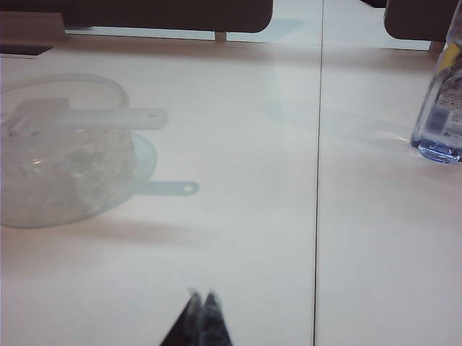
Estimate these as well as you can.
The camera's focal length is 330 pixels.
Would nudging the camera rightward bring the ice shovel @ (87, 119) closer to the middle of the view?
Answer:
No
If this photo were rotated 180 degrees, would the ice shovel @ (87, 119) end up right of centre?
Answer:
Yes
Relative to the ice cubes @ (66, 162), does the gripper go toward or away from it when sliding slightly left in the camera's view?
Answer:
Toward
